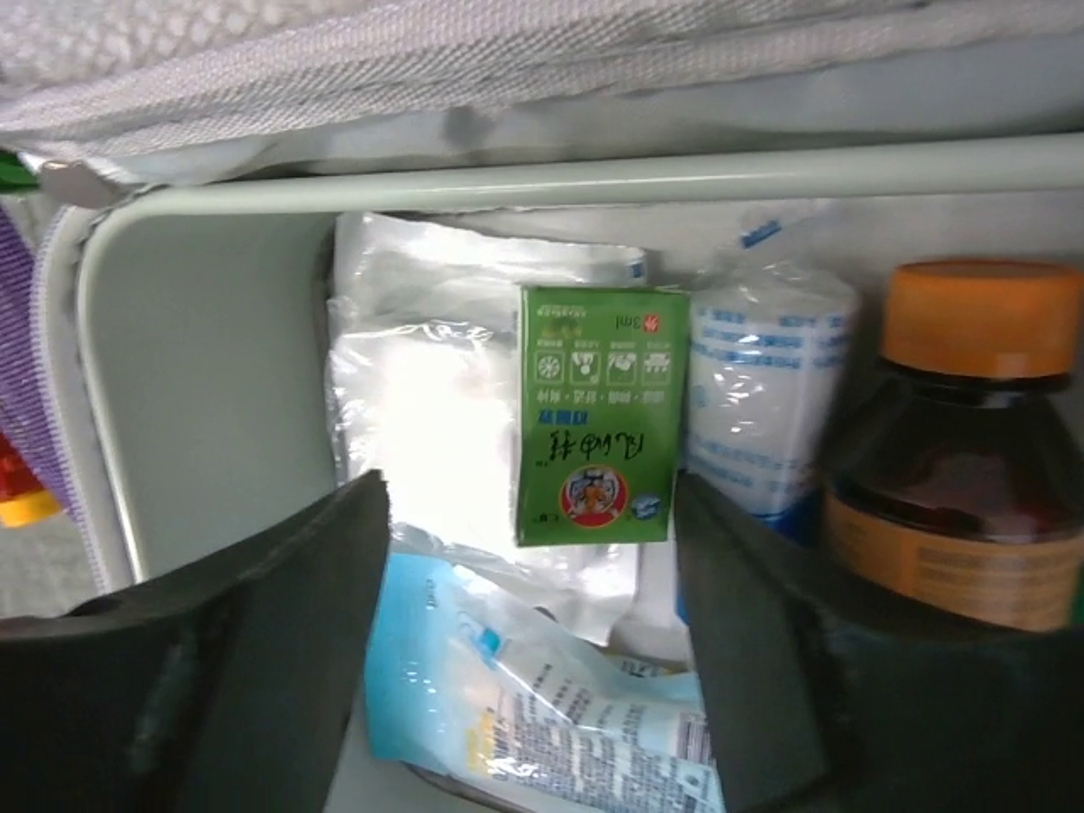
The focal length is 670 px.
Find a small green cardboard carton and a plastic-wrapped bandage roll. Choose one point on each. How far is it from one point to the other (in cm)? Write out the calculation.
Small green cardboard carton: at (602, 390), depth ≈ 14.0 cm
Plastic-wrapped bandage roll: at (771, 381), depth ≈ 12.6 cm
Offset across the image ≈ 3.1 cm
Depth offset = 14.0 - 12.6 = 1.4 cm
Distance = √(offset across the image² + depth offset²) = √(3.1² + 1.4²) = 3.4 cm
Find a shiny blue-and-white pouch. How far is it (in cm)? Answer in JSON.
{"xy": [525, 703], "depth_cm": 18.4}
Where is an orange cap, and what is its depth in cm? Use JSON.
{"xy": [983, 322], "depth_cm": 10.3}
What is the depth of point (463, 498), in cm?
18.4
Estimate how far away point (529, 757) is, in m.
0.209
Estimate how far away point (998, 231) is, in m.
0.126
